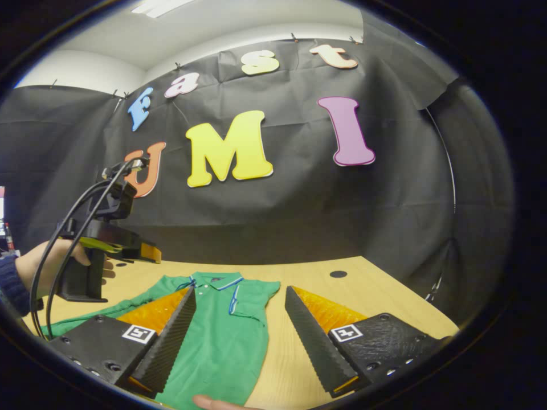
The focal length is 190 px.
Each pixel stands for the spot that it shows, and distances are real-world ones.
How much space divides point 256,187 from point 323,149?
0.905 feet

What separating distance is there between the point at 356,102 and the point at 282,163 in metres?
0.437

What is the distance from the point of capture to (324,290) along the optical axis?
42.0 centimetres

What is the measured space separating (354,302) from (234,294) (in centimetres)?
29.9

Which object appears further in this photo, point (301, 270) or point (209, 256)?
point (209, 256)

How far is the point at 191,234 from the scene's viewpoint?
651mm

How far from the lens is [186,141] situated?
685 mm

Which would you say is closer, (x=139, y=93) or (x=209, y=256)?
(x=209, y=256)

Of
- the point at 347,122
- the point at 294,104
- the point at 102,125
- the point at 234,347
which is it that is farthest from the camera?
the point at 102,125

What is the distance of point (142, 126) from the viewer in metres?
0.744

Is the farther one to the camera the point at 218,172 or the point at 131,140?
the point at 131,140

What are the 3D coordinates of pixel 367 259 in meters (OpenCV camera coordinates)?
(0.370, 0.228, 0.607)

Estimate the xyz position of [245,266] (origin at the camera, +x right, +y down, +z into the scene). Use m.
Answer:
(-0.097, 0.261, 0.638)

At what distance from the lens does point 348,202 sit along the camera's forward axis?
59.1 cm

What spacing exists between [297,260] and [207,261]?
1.172 ft

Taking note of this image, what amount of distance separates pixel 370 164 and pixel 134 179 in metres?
1.049

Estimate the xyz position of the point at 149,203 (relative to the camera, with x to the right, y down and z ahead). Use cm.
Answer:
(-55.3, -1.1, 67.9)

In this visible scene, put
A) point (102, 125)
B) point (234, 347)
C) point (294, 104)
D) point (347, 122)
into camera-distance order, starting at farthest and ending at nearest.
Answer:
point (102, 125) → point (294, 104) → point (347, 122) → point (234, 347)

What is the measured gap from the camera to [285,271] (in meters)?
0.574

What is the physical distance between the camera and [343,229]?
611 mm

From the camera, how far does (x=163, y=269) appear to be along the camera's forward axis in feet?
1.863

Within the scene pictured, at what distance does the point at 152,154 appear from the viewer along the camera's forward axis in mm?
711

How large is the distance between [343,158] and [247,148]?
0.343m
